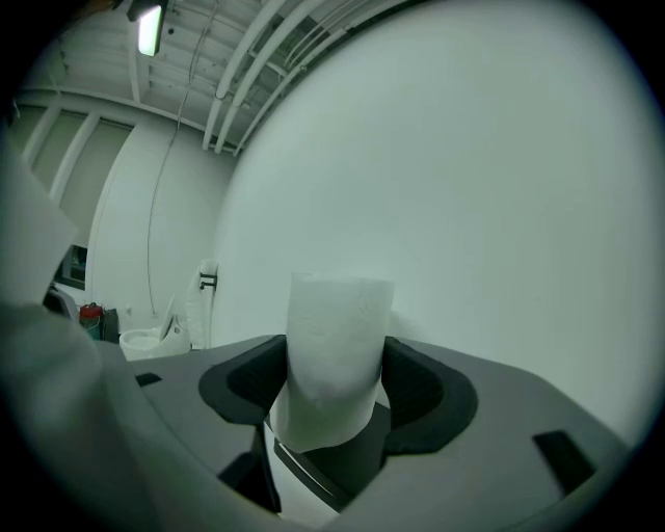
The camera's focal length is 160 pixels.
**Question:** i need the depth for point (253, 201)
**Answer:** Estimated at 0.55 metres.

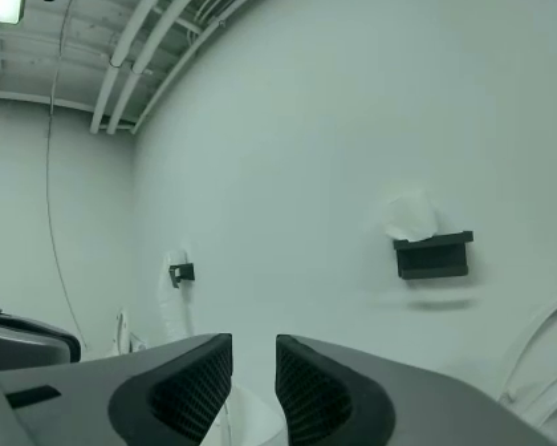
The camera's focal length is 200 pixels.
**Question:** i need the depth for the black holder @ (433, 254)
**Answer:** Estimated at 0.43 metres.

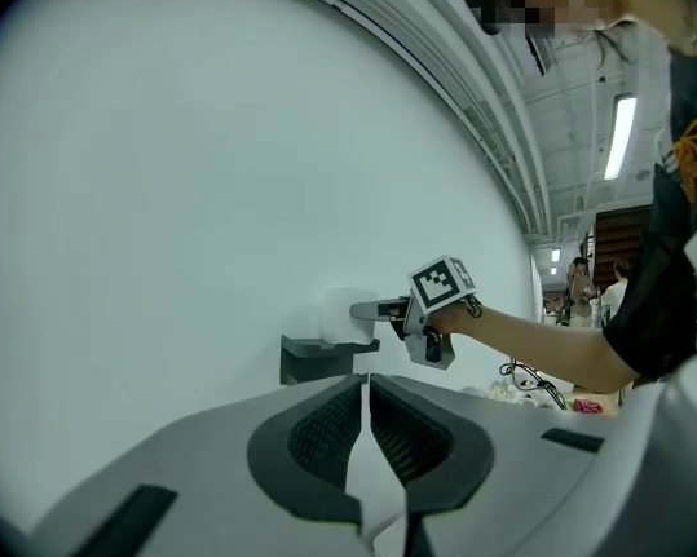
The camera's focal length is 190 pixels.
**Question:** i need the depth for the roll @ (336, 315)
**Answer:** Estimated at 0.35 metres.

